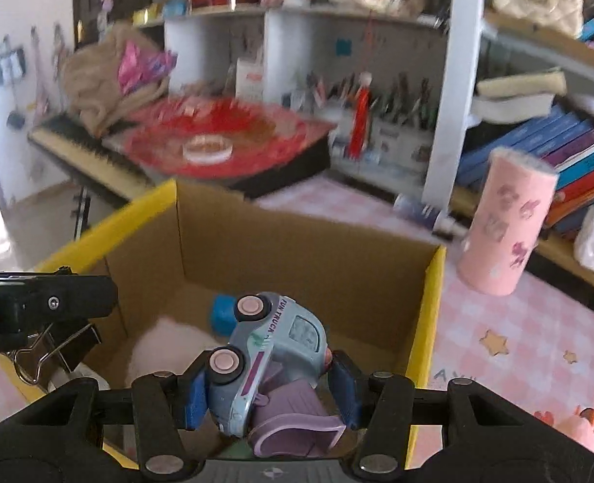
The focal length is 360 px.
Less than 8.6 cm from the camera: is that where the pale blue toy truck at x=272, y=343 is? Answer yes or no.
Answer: No
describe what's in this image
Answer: A black gripper holds a toy truck over an open, yellow-edged cardboard box on a pink checked table, with a pink cylinder, shelves of books and a cluttered work area behind.
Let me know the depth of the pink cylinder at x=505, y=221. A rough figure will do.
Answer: 35 cm
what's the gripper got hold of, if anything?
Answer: a pale blue and purple toy truck
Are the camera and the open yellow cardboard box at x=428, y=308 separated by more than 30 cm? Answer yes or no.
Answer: No
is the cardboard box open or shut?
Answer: The cardboard box is open at the top.
